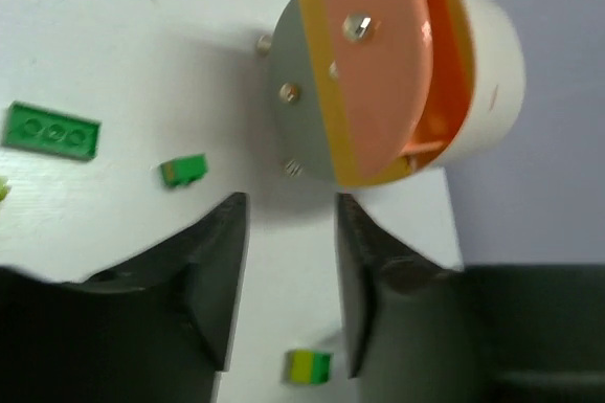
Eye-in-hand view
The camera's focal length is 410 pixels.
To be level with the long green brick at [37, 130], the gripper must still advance 5.2 inches.
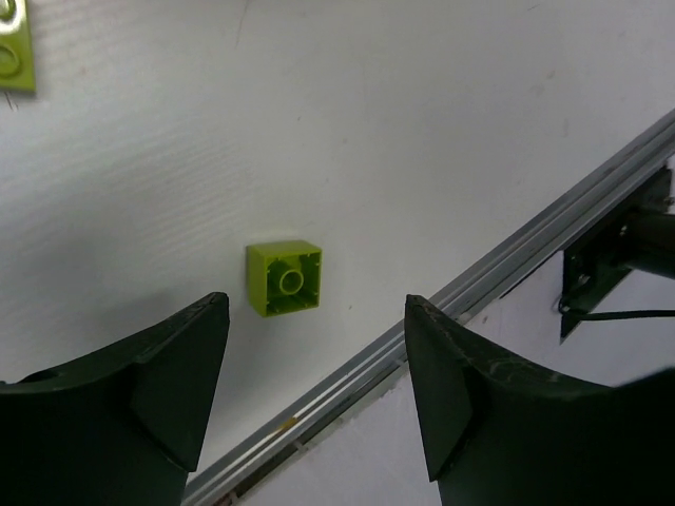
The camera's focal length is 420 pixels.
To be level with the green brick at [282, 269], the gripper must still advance 1.6 inches.
